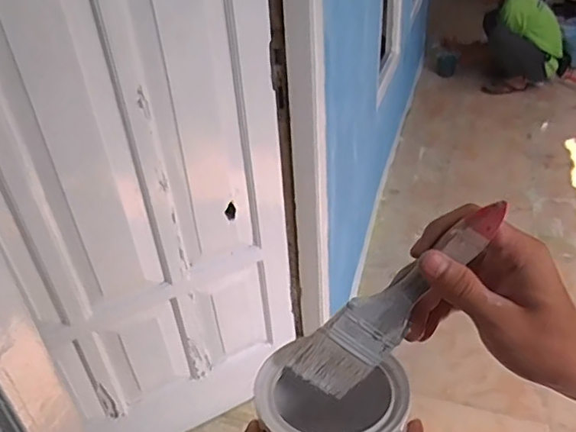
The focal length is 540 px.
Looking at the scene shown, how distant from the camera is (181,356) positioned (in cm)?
137.5

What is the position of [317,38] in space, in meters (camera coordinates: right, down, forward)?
(0.058, -0.351, 1.062)

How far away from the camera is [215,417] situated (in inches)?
60.63

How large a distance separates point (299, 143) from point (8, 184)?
0.591 m

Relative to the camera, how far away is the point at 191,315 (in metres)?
1.322

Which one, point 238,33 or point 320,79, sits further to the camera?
point 320,79

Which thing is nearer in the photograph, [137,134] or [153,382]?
[137,134]

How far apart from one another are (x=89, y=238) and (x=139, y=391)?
1.638ft

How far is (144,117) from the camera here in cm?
99.3

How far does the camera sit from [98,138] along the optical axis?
3.193 ft

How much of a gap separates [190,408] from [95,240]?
63.4cm

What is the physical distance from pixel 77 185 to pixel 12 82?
0.711 feet

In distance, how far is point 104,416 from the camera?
134.0cm

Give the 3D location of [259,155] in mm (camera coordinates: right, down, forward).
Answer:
(-63, -133, 1173)

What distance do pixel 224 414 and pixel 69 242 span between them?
0.749 m

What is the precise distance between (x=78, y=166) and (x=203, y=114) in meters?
0.256

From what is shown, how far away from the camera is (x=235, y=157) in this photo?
3.780ft

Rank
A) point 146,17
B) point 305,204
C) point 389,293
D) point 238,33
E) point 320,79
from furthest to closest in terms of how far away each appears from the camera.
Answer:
point 305,204, point 320,79, point 238,33, point 146,17, point 389,293

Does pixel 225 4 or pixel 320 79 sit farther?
pixel 320 79

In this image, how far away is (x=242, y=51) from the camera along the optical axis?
102.3cm

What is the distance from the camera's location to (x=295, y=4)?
100.7 centimetres

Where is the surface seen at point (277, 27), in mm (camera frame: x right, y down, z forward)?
(-20, -363, 1031)

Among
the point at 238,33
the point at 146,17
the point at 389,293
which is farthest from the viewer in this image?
the point at 238,33
